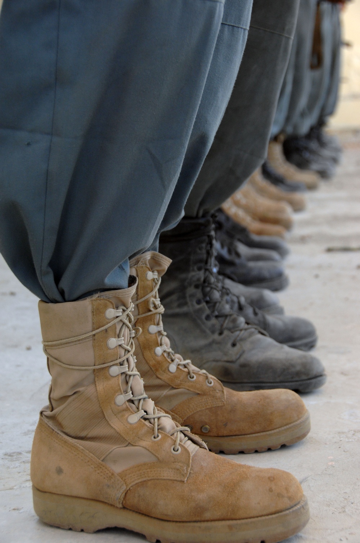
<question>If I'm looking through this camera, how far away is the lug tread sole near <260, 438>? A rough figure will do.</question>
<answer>112 centimetres.</answer>
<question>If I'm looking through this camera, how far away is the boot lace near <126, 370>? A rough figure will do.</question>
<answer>99 centimetres.</answer>
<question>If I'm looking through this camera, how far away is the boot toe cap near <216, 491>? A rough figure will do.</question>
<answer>96 centimetres.</answer>
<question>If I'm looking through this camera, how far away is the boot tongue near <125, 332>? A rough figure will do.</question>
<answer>100 centimetres.</answer>
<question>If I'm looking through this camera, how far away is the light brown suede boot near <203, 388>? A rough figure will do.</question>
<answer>113 centimetres.</answer>
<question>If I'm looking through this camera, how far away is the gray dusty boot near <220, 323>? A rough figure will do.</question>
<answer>128 centimetres.</answer>
